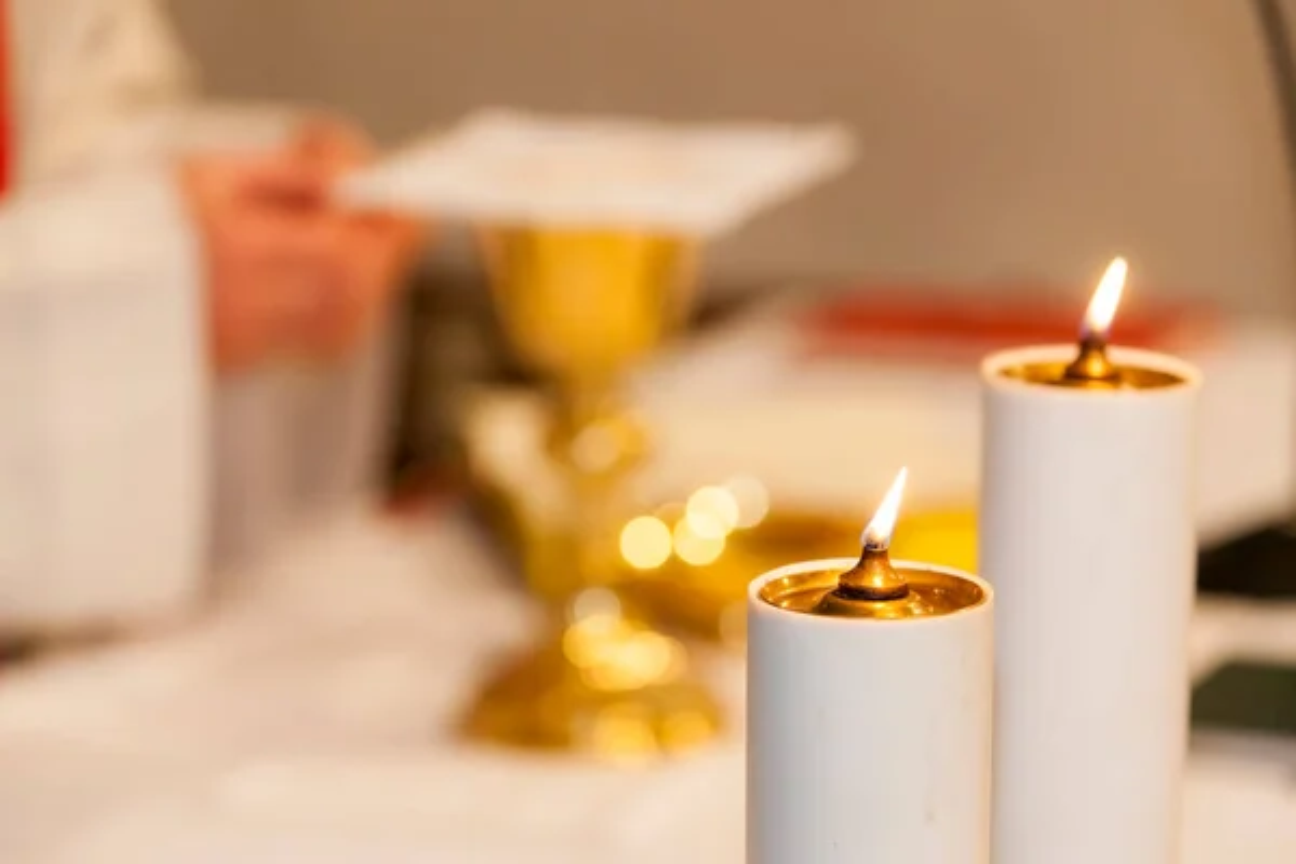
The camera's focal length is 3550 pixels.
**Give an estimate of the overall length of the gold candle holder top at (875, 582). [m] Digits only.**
0.06

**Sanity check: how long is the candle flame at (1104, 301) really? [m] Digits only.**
0.03

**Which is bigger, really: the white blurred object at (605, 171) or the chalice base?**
white blurred object

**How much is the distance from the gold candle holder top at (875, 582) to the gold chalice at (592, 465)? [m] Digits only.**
0.44

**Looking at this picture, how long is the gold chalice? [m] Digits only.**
0.20

